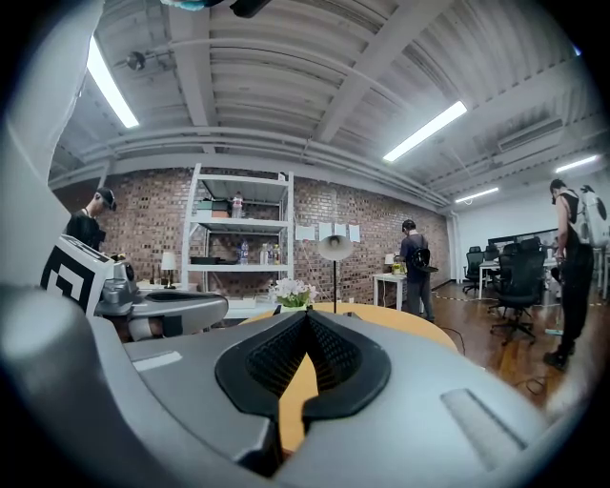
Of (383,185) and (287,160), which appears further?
(383,185)

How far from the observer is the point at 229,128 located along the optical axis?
1.310 meters

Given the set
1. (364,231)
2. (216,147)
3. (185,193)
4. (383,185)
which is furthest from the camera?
(383,185)

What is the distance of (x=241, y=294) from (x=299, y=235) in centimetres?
110.2

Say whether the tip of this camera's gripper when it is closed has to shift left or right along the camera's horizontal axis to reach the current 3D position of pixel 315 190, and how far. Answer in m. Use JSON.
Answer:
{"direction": "right", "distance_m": 0.129}

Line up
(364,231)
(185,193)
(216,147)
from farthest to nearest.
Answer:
(364,231), (216,147), (185,193)

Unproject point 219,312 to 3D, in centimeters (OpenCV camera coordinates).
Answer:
(-9.6, 8.0, 13.3)

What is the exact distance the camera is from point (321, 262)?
206.4 centimetres

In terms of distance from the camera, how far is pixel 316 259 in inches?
80.65

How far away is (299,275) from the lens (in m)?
1.936

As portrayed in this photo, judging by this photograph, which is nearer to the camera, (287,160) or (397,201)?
(287,160)

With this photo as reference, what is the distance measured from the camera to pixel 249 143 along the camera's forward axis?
61.44 inches

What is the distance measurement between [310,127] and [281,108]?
507 millimetres

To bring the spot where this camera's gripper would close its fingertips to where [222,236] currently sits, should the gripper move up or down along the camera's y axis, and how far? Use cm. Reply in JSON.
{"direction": "up", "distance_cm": 8.4}

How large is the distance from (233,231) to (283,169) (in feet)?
3.914

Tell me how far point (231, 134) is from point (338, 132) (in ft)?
5.234

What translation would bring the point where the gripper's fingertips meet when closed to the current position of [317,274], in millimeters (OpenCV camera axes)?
(160, 448, 1916)

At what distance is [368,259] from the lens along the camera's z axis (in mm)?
2352

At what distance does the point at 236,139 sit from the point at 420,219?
4.248 m

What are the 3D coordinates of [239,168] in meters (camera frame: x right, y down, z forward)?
(-0.976, -1.028, 1.835)

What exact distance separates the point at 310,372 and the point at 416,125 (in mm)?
2877

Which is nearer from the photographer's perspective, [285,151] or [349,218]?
[285,151]

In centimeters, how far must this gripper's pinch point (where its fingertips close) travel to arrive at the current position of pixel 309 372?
42.9

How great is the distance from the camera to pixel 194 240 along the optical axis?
1.526 meters

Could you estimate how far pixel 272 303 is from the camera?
4.499 feet

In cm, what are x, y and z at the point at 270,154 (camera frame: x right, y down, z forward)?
(-57.9, -132.0, 201.2)

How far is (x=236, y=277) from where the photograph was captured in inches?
65.11
